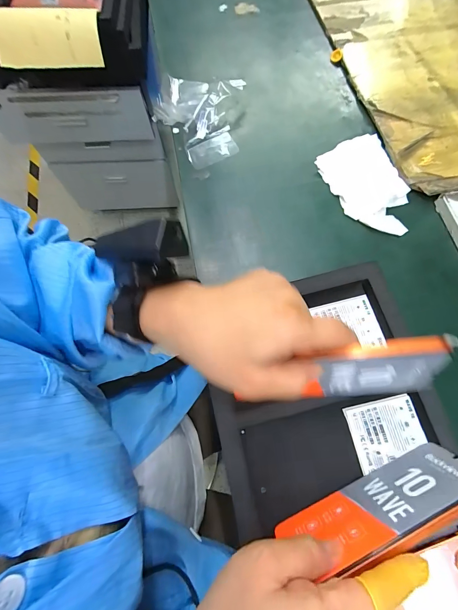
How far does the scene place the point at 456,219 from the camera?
357 mm

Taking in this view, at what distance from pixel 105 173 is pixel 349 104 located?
2.755 feet

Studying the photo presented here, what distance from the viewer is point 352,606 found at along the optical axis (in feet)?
0.559

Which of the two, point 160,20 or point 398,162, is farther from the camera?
point 160,20

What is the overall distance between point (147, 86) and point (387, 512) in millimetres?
882

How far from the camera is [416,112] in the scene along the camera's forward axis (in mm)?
437

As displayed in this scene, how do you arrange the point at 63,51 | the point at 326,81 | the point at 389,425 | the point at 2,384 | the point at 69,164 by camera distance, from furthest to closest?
the point at 69,164 → the point at 63,51 → the point at 326,81 → the point at 389,425 → the point at 2,384

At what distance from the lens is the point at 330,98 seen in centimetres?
46.2

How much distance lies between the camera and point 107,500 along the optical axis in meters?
0.232

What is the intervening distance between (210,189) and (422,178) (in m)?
0.293

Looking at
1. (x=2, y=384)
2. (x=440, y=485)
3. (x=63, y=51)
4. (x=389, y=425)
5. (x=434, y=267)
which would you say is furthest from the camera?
(x=63, y=51)

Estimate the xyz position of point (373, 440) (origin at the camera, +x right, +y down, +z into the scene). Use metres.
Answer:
(0.148, 0.136, 0.300)

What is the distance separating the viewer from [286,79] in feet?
1.582

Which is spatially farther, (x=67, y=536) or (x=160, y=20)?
(x=160, y=20)

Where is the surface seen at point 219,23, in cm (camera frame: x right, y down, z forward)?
(-1.3, -49.8, 52.0)

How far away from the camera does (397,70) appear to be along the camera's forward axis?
1.527ft

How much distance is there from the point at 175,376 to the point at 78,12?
0.656 metres

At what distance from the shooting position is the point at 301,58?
1.612ft

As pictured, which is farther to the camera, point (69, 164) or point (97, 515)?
point (69, 164)

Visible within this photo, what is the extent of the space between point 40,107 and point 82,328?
2.483ft

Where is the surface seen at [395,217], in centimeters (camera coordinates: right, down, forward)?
(22.3, -11.6, 38.0)

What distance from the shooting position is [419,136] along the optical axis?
414mm

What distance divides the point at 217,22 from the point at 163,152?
1.644 ft
